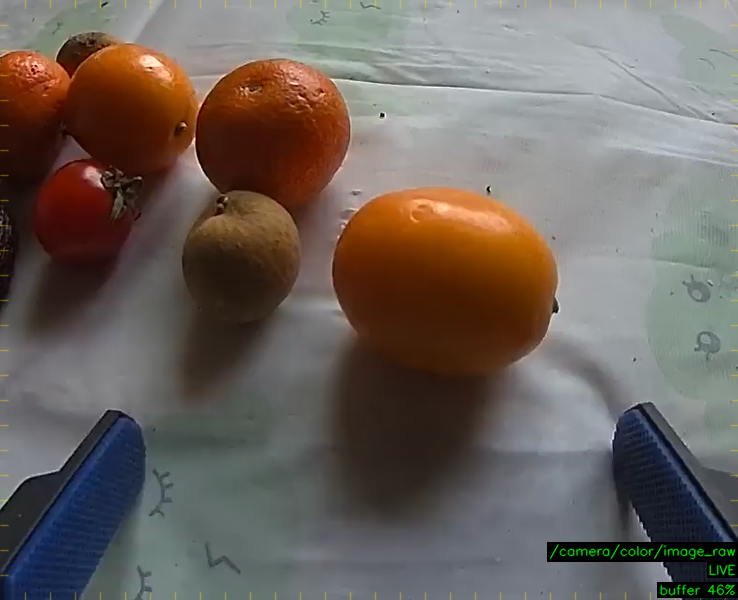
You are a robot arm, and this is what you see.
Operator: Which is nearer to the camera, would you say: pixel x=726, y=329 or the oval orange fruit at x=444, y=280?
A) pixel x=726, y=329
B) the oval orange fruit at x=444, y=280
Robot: B
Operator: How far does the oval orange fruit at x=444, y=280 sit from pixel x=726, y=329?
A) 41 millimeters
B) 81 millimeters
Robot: B
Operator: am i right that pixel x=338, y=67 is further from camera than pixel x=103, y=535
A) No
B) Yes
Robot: B
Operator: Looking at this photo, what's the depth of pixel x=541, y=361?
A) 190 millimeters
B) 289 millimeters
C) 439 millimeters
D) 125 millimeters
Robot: D
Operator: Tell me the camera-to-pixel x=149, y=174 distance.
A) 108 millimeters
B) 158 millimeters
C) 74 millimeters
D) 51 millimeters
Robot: B
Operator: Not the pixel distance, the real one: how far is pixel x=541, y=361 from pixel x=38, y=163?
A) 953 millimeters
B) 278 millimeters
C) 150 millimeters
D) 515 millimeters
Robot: C
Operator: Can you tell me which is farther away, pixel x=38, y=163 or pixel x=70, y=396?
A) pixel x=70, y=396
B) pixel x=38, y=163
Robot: B
